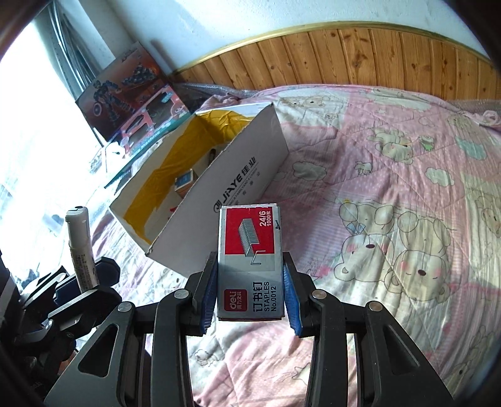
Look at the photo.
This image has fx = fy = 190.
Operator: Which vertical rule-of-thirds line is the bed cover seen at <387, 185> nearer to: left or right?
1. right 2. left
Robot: 1. right
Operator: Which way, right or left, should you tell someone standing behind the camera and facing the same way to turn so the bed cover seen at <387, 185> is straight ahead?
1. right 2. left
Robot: 1. right
